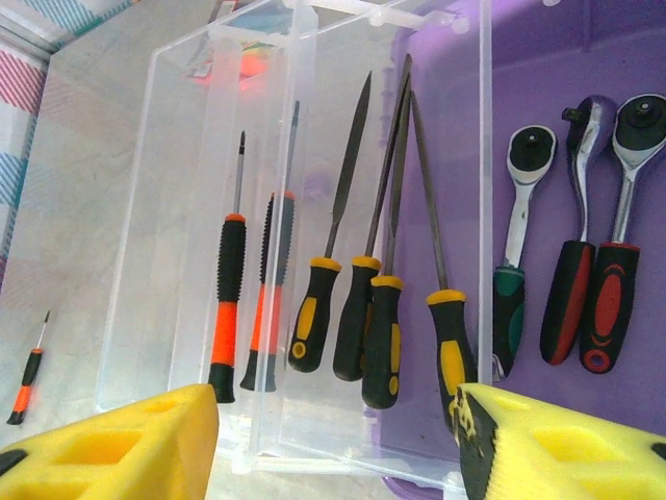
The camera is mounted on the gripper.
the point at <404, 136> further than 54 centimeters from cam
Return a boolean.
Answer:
False
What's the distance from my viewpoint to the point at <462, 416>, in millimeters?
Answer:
About 86 millimeters
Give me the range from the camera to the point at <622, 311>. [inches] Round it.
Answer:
About 8 inches
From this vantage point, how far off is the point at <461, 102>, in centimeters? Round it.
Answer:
About 29 centimeters
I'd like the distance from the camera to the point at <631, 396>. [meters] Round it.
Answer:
About 0.20 meters
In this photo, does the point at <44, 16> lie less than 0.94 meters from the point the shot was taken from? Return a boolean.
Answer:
True
